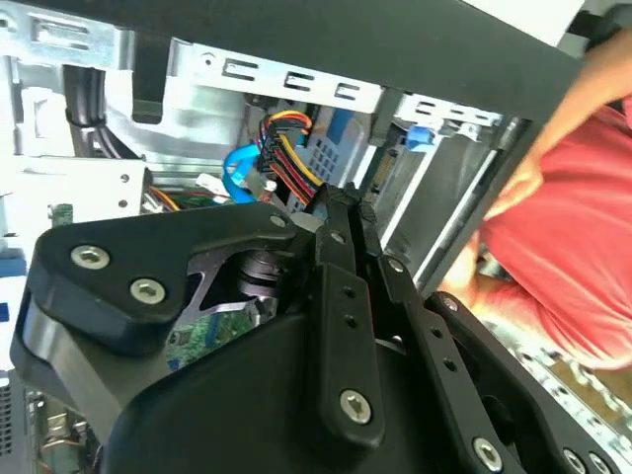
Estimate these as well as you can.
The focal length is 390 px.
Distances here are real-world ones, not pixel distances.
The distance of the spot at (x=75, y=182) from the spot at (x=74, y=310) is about 3.0 in.
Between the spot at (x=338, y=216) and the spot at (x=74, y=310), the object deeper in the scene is the spot at (x=338, y=216).
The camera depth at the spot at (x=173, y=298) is 2.8 in.
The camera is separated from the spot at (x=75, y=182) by 4.9 in.
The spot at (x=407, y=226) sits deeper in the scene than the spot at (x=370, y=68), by 6.4 in.
